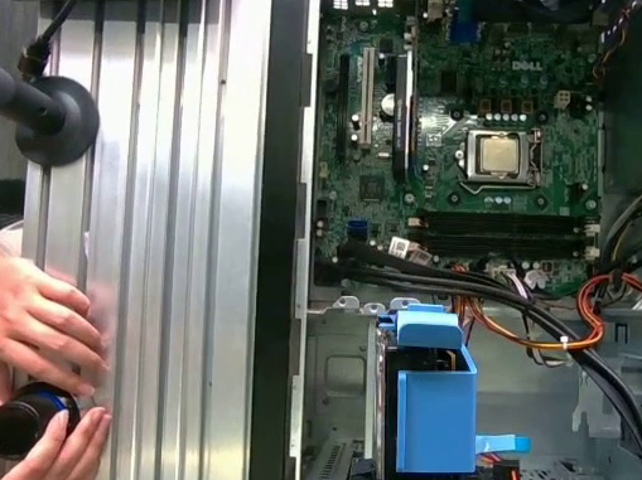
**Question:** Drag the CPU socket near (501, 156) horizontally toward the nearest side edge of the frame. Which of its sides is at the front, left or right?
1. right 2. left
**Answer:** 1. right

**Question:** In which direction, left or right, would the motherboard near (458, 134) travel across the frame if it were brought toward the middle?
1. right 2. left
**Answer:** 2. left

